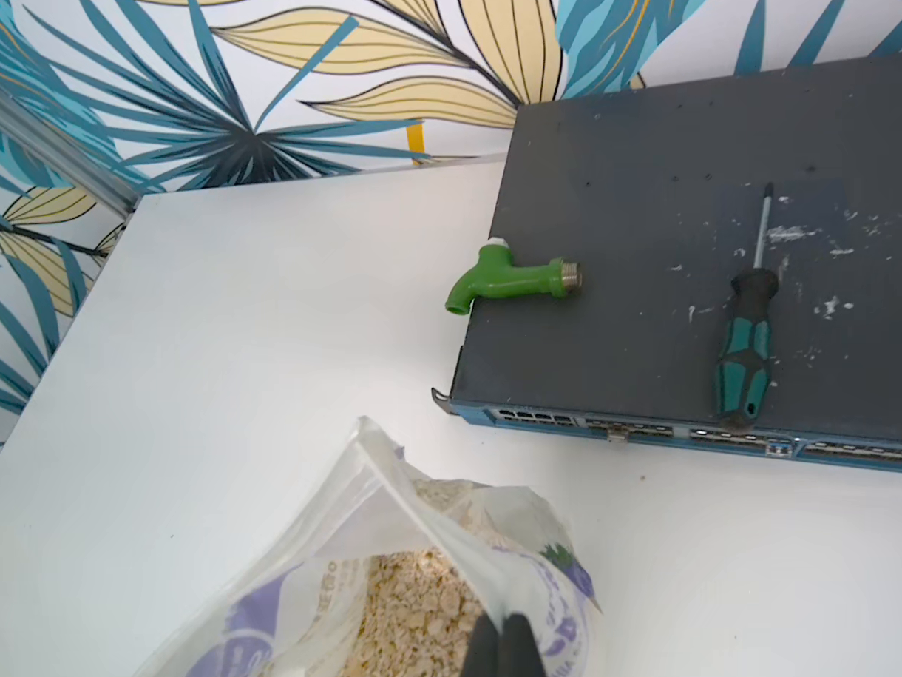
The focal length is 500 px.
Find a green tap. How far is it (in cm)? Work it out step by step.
Pixel: (493, 280)
Edge pixels: (504, 240), (514, 296)
Span in the image = √((514 - 504)² + (296 - 240)²) = 57 px
Physical span ≈ 4.3 cm
Depth = focal length · physical span / span in the image = 500 · 4.3 / 57 = 37.7 cm
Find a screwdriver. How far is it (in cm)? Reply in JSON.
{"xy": [740, 378], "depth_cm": 28.4}
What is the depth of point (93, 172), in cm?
71.2
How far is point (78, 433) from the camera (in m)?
0.556
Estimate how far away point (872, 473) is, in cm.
30.8
